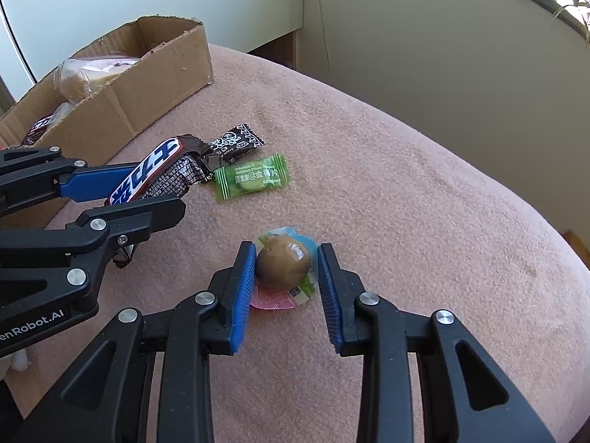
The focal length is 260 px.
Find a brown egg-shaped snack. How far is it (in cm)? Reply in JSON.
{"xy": [282, 263], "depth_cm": 10.7}
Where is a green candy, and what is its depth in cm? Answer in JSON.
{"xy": [243, 178], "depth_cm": 16.1}
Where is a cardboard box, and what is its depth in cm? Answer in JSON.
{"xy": [174, 67], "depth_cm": 18.8}
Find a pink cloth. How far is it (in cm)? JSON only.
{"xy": [430, 233], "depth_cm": 13.8}
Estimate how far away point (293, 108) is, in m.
0.204
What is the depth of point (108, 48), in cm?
24.4
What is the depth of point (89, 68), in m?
0.166
